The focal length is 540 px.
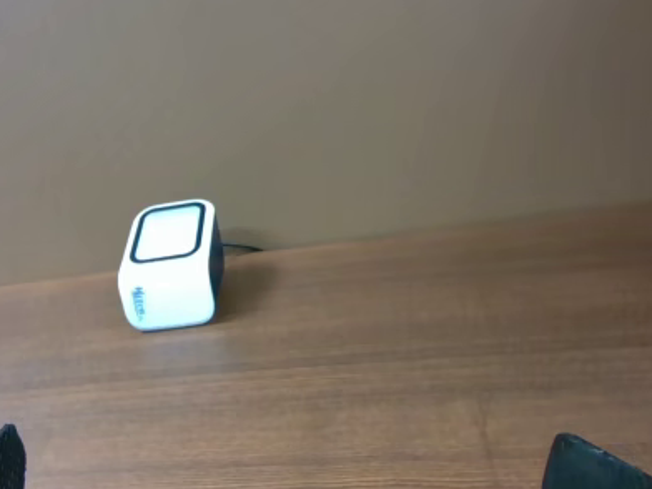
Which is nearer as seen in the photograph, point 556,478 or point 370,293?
point 556,478

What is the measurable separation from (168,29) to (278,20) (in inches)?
4.41

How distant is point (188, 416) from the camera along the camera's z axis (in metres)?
0.39

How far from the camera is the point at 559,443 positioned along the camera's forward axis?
9.4 centimetres

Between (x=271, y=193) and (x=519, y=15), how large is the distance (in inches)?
11.96

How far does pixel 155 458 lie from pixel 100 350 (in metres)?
0.17

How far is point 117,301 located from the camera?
1.885ft

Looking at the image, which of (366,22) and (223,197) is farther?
(223,197)

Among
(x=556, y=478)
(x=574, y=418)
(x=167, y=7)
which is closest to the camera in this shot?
(x=556, y=478)

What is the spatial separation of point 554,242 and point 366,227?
0.643 feet

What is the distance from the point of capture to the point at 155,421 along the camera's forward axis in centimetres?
38.7

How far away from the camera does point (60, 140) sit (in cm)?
59.0

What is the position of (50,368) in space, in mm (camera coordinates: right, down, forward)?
(-253, 114, 474)

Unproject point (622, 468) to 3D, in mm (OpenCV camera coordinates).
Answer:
(42, 32, 79)

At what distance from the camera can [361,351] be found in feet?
1.42

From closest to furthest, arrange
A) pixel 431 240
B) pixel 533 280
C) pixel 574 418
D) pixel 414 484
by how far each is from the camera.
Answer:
1. pixel 414 484
2. pixel 574 418
3. pixel 533 280
4. pixel 431 240

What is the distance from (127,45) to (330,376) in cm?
39.5

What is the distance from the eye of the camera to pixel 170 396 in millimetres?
412

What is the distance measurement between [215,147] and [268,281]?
161mm

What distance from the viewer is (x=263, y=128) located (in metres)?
0.58

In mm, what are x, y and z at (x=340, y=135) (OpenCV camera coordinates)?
(14, -116, 585)

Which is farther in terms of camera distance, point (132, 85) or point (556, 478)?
point (132, 85)

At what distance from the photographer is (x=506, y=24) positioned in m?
0.54
